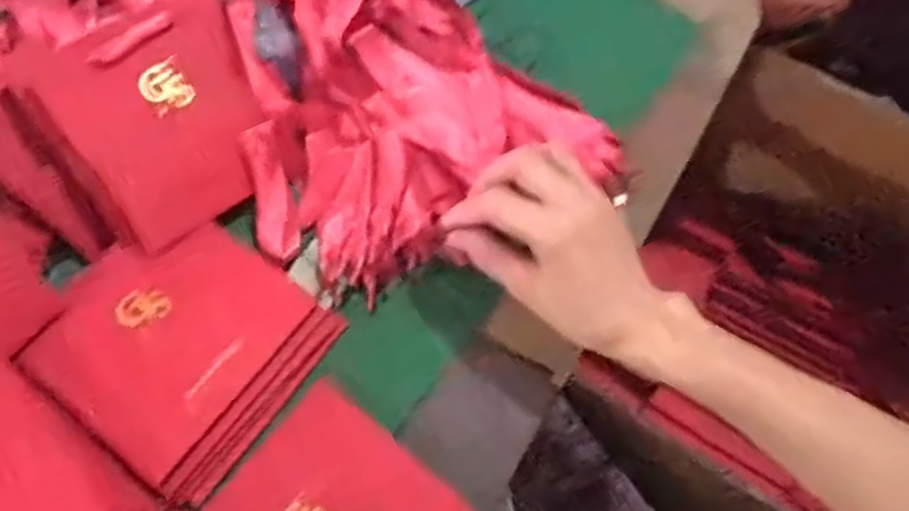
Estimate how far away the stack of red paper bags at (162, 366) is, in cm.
46.4
